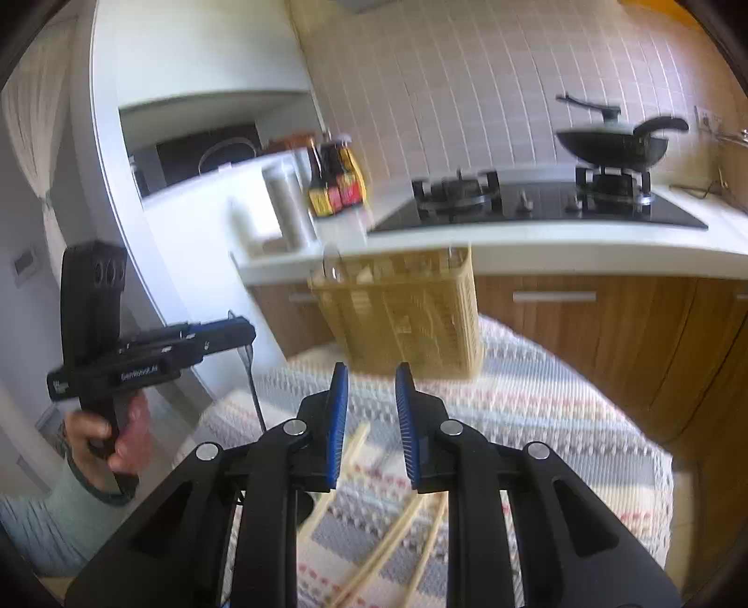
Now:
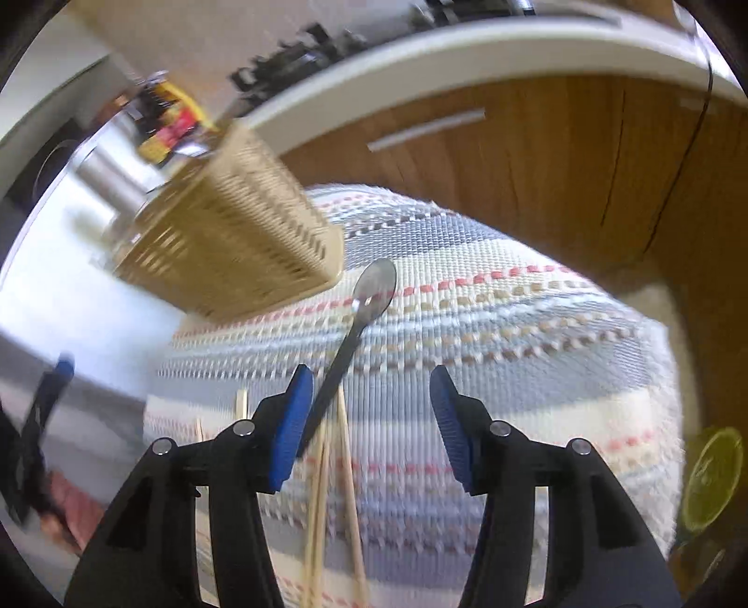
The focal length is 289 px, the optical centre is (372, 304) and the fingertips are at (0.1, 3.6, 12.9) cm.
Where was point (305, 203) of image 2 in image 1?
[477, 321]
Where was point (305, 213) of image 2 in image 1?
[476, 327]
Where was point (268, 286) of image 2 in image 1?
[427, 363]
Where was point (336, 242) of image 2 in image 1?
[481, 354]
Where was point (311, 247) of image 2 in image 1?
[473, 351]
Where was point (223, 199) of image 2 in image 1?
[453, 297]
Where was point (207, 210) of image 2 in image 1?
[431, 297]
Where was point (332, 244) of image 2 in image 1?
[479, 354]
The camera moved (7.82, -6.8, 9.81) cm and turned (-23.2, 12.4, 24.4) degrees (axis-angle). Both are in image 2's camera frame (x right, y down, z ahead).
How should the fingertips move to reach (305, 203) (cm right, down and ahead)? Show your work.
Same point in image 1: (477, 321)
Lens distortion: too large to triangulate
Depth ≈ 19.2 cm
Right of the camera ≈ -4.7 cm
Down from the camera ≈ -7.1 cm
From the fingertips = (right, down, depth) - fingertips = (-4.7, -7.1, 19.2) - (0.1, 3.6, 12.9) = (-4.8, -10.7, 6.3) cm
Is that point where the fingertips would close? no
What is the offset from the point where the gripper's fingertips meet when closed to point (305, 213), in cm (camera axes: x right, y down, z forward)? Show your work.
Same point in image 1: (476, 327)
Lens distortion: too large to triangulate
Depth ≈ 18.9 cm
Right of the camera ≈ -4.6 cm
Down from the camera ≈ -6.3 cm
From the fingertips = (right, down, depth) - fingertips = (-4.6, -6.3, 18.9) - (0.1, 3.6, 12.9) = (-4.7, -9.9, 6.0) cm
Is that point where the fingertips would close? no
